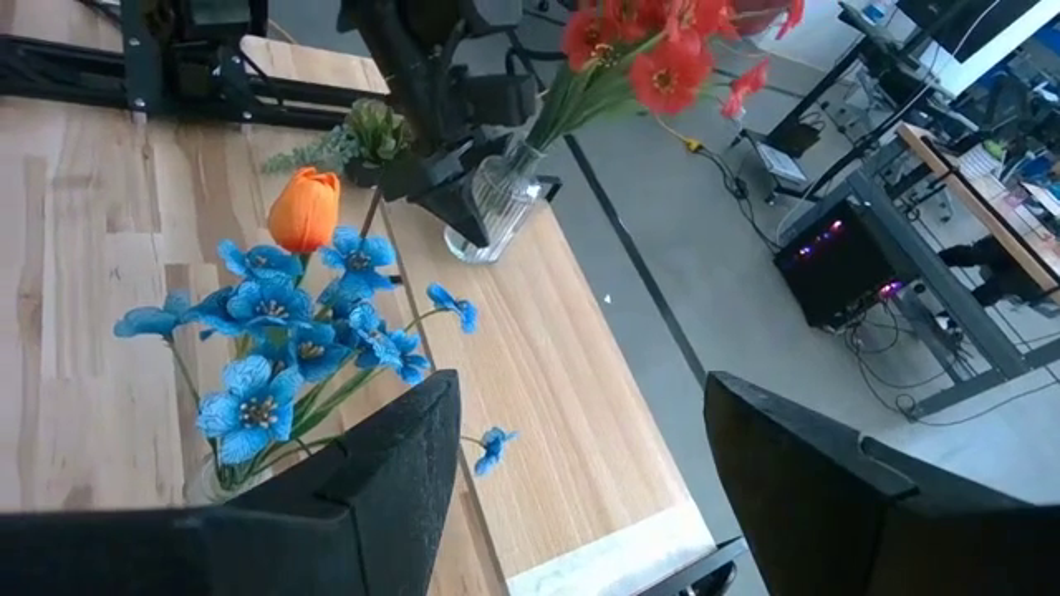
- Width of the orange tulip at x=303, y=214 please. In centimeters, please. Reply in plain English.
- In reality, the orange tulip at x=303, y=214 is 3.3 cm wide.
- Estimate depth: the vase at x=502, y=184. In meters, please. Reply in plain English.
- The vase at x=502, y=184 is at a depth of 0.473 m.
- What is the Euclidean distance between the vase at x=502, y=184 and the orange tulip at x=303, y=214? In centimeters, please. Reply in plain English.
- A string stretched from the vase at x=502, y=184 to the orange tulip at x=303, y=214 would measure 23.0 cm.
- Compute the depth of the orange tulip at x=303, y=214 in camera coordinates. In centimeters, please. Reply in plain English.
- Along the camera's viewing axis, the orange tulip at x=303, y=214 is 26.8 cm out.
